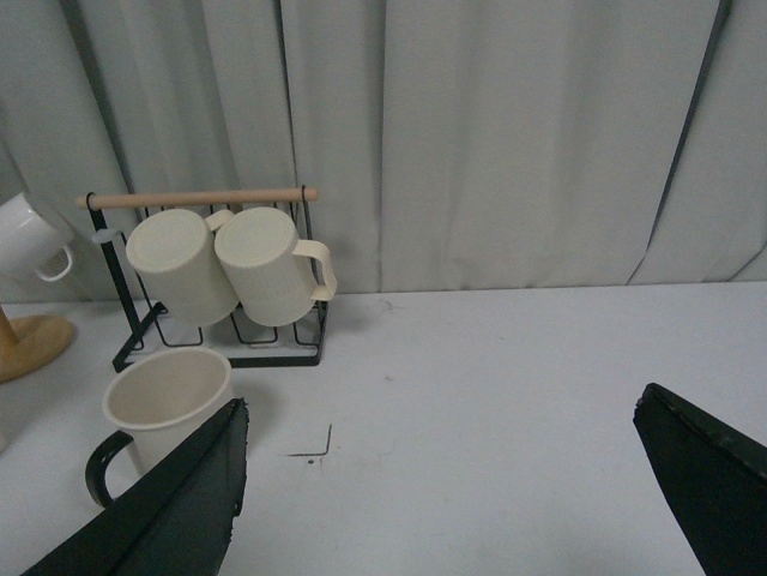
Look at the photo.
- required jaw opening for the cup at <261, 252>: 91 millimeters
